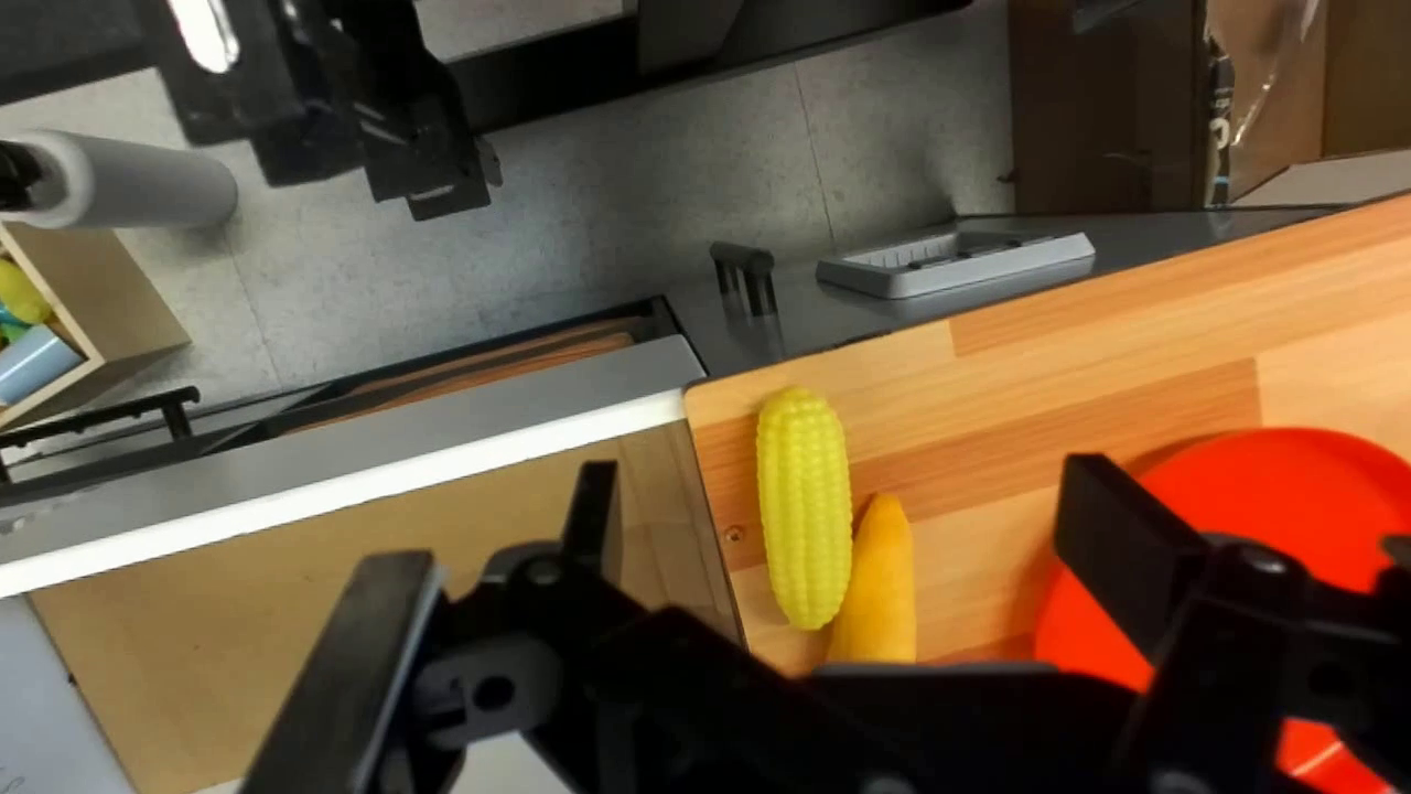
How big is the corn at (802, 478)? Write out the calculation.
Physical span: about 9.0 cm
Edge pixels: (794, 387), (816, 628)
Span in pixels = sqrt((816 - 794)^2 + (628 - 387)^2) = 242 px
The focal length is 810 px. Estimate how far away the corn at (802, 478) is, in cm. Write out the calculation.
Distance = focal length * physical span / span in pixels = 810 * 9.0 / 242 = 30.1 cm
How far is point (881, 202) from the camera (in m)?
0.895
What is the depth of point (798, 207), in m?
0.897
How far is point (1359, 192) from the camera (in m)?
0.469
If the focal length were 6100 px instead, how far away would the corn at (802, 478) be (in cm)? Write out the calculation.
Distance = focal length * physical span / span in pixels = 6100 * 9.0 / 242 = 226.9 cm
